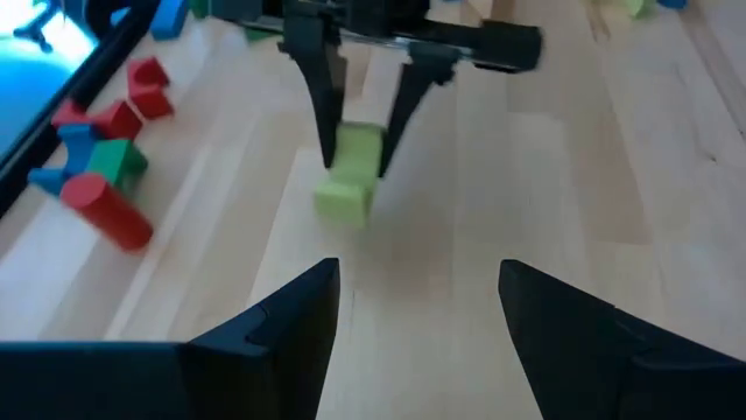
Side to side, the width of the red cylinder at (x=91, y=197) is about 2.7 cm.
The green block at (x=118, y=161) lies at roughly 30.1 cm from the camera.
